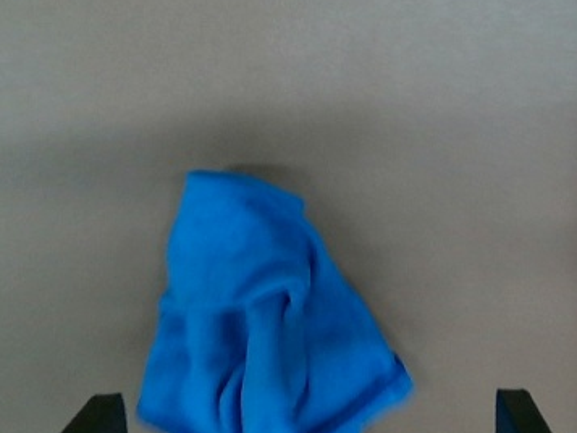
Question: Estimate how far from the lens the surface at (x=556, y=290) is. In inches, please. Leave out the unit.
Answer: 11.3

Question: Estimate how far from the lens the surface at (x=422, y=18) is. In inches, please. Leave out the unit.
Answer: 10.5

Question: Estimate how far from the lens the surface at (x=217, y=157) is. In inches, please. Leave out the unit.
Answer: 11.5

